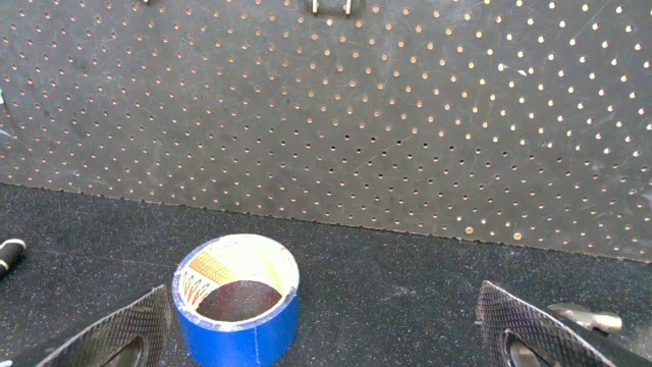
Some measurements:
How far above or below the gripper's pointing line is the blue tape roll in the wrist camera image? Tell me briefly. Around 4.6 inches down, I think.
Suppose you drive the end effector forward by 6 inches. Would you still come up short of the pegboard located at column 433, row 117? Yes
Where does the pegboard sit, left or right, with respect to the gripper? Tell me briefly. Going by the photo, right.
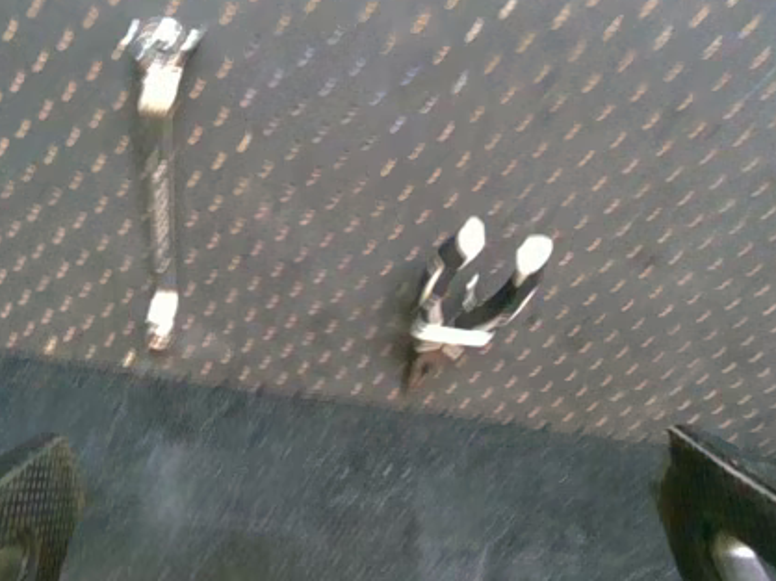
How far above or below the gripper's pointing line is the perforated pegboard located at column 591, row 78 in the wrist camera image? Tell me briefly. Around 0.7 inches up, I think.
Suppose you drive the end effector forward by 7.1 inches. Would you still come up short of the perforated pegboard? Yes
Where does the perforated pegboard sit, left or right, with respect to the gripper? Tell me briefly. Going by the photo, right.
